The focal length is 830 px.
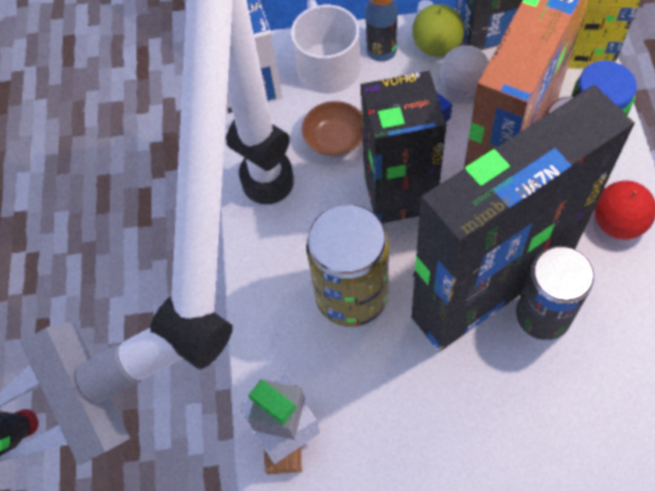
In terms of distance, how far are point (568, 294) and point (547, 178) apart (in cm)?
18.0

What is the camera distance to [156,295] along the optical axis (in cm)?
167.7

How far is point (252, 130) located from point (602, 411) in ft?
1.653

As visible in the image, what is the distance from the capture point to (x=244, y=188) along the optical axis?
3.435 ft

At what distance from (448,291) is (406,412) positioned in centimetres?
19.6

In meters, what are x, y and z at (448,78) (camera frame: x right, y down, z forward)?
(0.158, -0.219, 1.078)

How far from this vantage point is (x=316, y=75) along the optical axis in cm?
110.2

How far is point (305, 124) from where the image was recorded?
1.086 metres

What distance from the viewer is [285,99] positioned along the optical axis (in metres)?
1.133

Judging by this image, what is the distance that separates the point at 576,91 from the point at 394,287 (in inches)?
13.08

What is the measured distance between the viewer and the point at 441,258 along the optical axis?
2.504 ft

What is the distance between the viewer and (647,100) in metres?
1.814

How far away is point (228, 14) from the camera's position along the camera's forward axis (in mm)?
724

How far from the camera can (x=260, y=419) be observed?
81.1 centimetres

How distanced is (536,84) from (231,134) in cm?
36.4

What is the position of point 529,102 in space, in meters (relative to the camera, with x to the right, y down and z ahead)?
(0.193, -0.137, 0.787)

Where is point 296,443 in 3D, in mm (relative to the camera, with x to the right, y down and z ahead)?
(-32, 210, 878)
